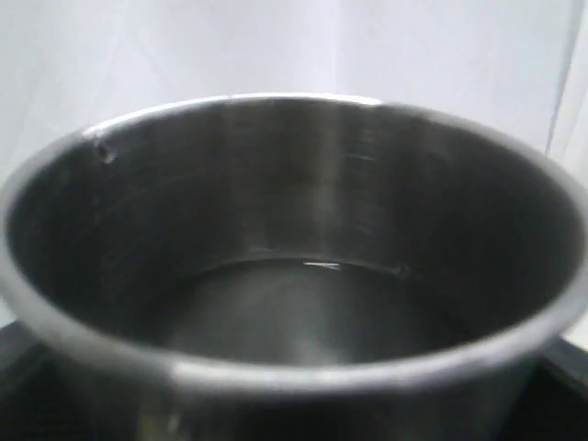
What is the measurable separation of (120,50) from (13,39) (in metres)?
0.066

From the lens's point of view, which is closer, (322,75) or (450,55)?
(322,75)

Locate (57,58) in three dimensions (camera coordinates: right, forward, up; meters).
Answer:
(-0.154, 0.300, 0.093)

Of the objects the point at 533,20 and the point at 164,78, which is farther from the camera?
the point at 533,20

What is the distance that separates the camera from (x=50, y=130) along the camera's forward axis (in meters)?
0.309

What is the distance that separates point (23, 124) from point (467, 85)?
460 mm

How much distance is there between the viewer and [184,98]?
1.180ft

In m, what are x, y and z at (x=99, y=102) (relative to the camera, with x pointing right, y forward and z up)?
(-0.136, 0.323, 0.069)

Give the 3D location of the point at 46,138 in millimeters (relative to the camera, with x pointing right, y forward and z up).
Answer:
(-166, 309, 42)

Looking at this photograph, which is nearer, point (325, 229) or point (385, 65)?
point (325, 229)

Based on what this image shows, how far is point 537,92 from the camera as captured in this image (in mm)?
505

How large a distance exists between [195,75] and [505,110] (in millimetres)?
371

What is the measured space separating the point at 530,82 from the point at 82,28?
45.2 cm

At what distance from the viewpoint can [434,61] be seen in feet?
1.740

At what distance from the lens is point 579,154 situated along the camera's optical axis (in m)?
0.509

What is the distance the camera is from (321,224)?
0.135 meters

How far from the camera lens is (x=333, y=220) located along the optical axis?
0.134 metres

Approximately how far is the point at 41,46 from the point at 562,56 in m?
0.483

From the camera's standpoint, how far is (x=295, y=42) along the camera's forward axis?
0.412 metres

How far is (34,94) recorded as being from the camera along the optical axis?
29.7 centimetres

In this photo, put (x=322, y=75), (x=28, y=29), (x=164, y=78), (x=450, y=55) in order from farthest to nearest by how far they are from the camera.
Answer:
1. (x=450, y=55)
2. (x=322, y=75)
3. (x=164, y=78)
4. (x=28, y=29)

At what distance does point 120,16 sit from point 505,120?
435mm

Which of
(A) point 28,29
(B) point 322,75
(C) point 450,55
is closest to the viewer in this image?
(A) point 28,29
